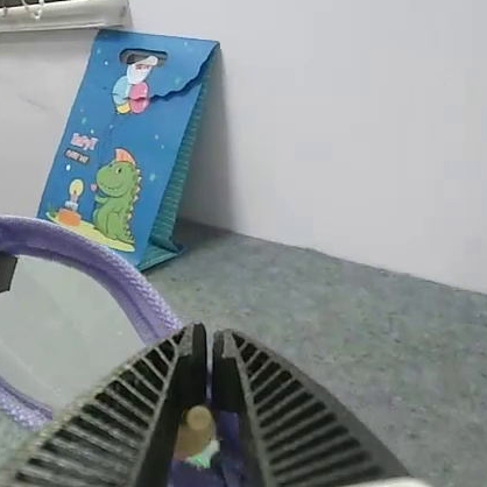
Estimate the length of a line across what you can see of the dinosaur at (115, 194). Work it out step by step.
Real size ≈ 10.4 cm
Edge pixels: (112, 239), (120, 148)
Size in the image = √((120 - 112)² + (239 - 148)²) = 91 px
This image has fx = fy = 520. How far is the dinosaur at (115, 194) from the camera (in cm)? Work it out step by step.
Depth = focal length × real size / size in the image = 520 × 10.4 / 91 = 59.4 cm
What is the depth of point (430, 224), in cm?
49.6
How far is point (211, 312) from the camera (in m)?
0.487
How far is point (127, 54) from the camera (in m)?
0.614
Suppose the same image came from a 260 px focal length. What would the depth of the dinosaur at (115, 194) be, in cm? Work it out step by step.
Depth = focal length × real size / size in the image = 260 × 10.4 / 91 = 29.7 cm
